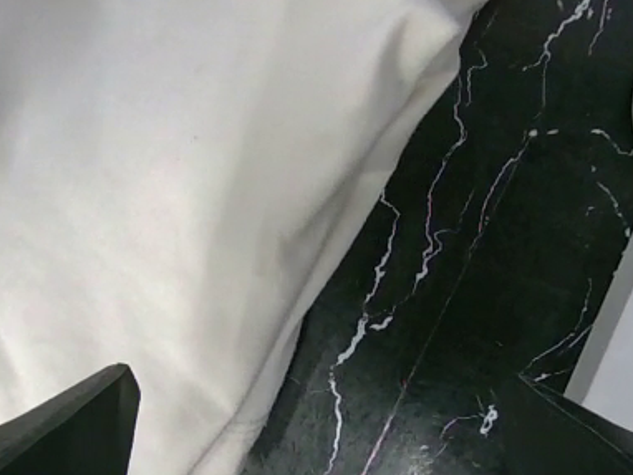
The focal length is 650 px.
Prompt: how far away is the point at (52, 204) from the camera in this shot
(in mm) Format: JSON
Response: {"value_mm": 206}

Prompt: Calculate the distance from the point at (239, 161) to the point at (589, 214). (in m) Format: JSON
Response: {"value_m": 0.102}

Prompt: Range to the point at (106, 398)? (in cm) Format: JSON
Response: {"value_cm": 12.8}

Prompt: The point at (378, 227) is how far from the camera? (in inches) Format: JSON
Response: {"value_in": 8.1}

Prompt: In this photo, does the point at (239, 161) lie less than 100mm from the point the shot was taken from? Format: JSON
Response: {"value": false}

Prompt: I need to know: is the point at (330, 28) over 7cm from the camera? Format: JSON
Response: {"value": true}

